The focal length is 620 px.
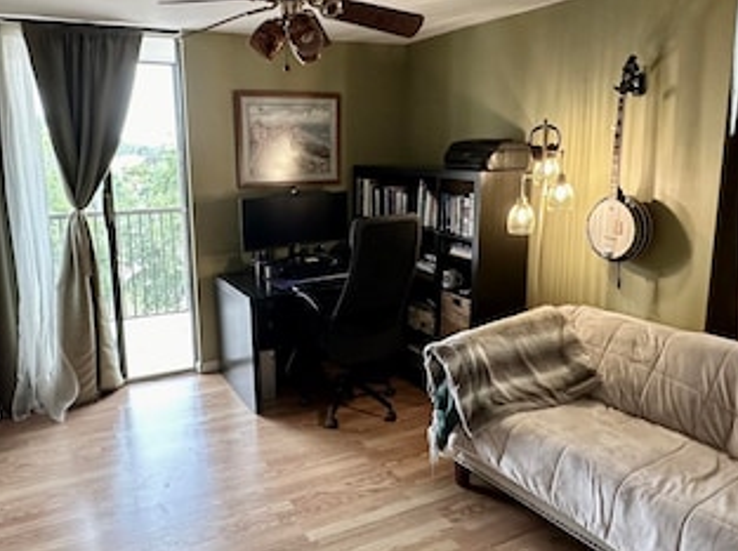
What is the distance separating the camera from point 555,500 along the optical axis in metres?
2.37

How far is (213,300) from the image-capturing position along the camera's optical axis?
4.05 m

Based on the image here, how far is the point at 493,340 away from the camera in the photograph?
274 cm

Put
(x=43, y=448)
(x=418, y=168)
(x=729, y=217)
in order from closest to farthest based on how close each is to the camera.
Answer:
(x=729, y=217), (x=43, y=448), (x=418, y=168)

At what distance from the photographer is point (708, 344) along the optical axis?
2.54 m

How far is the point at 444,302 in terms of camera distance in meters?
3.75

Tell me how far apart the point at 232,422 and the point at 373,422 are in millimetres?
797

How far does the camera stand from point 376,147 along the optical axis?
4452mm

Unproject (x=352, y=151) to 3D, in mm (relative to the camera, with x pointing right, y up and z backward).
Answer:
(-130, 886, -4358)

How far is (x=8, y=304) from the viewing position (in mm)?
3363

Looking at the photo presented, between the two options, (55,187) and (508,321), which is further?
(55,187)

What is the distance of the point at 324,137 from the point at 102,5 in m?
1.65

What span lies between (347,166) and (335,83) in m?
0.57

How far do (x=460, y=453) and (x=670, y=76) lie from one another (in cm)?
189

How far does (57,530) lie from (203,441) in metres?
0.86

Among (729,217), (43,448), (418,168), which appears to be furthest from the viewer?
(418,168)

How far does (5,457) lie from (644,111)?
3.50m

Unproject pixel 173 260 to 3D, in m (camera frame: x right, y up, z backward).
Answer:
(-1.32, 0.11, -4.08)

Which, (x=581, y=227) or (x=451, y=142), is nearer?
(x=581, y=227)

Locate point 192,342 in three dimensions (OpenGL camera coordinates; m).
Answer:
(-1.22, -0.45, -4.18)

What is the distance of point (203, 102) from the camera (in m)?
3.80

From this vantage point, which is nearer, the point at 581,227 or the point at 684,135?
the point at 684,135

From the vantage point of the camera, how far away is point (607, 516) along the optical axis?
7.15ft
